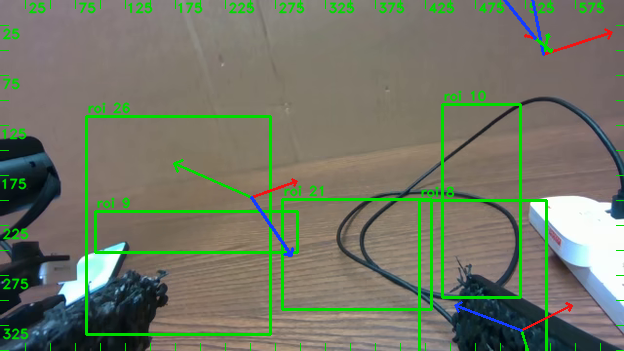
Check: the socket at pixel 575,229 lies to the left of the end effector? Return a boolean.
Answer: false
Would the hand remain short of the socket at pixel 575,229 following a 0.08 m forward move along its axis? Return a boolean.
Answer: true
